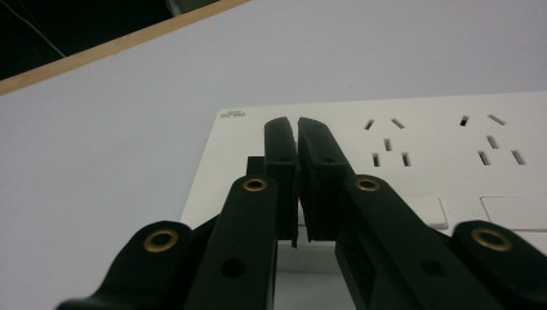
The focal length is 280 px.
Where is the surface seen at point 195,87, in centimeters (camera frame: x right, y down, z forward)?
(-6.7, -5.9, 24.1)

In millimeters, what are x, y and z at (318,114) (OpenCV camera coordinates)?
(25, -23, 158)

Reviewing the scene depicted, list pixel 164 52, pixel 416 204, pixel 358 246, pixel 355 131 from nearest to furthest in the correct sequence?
1. pixel 358 246
2. pixel 416 204
3. pixel 355 131
4. pixel 164 52

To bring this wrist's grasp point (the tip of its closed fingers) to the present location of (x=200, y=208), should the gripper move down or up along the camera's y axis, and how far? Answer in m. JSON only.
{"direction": "down", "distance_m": 0.022}

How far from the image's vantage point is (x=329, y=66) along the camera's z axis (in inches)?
9.06

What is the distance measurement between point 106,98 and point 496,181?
11.24 inches

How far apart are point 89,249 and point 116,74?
0.197 metres

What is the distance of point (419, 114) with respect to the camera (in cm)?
14.5

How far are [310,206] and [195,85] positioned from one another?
190 mm

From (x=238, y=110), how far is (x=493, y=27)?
225mm

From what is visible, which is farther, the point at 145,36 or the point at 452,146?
the point at 145,36

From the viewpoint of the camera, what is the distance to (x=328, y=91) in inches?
8.23

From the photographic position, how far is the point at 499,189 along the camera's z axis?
0.110 metres

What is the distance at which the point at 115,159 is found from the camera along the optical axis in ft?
0.640

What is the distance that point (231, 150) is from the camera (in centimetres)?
15.0

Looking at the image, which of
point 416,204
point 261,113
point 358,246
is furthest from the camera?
point 261,113

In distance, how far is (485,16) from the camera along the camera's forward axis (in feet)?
0.798

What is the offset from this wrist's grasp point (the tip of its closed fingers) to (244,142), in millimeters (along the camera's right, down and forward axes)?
(-26, -9, 41)

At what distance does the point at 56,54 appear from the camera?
58.77 inches

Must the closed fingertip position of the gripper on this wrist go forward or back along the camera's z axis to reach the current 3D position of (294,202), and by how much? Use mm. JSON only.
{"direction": "back", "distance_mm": 25}

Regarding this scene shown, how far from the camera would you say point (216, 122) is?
0.552ft

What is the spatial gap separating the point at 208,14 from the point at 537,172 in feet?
1.216

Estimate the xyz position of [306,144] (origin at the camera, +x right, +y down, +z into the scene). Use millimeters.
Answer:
(11, -4, 94)

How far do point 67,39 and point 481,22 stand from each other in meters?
1.973

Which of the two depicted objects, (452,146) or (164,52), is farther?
(164,52)

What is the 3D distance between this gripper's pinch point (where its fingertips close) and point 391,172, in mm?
44

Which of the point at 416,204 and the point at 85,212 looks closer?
the point at 416,204
